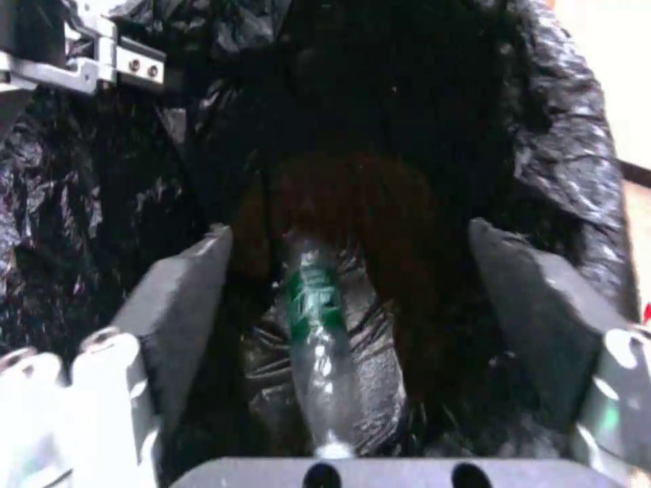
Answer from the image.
Is the separation between the surface at [137, 135] and the camera under 440 mm? Return JSON. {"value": true}
How far into the scene is the surface at [9, 166], counting from the camera? Give it in millimeters. Return JSON. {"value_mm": 174}
The surface at [620, 41] is how far from the camera? Give it in millimeters. Return JSON. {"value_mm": 1129}
Tell me how far into the scene the surface at [82, 68] sits, measured from the camera. Give it in millimeters. Return JSON. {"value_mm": 173}
How far is the surface at [198, 163] from me, looking through this camera? Give it in millimeters. Return JSON. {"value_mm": 270}
Say the depth of the surface at [290, 66]. Give it in millimeters. Return JSON. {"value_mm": 246}
Estimate the camera's range to the surface at [523, 128]. Give it in millimeters. Return JSON. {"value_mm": 162}
The surface at [9, 166] is how far from the surface at [523, 128]? Give it in millimeters. Return JSON. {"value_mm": 265}
